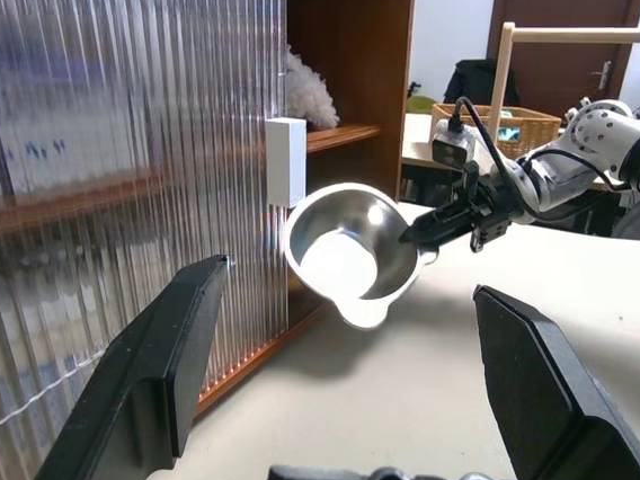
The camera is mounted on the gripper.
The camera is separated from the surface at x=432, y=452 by 0.28 metres.
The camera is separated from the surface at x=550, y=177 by 0.40 metres.
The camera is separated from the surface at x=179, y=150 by 0.24 metres.
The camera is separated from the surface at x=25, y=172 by 0.18 metres.
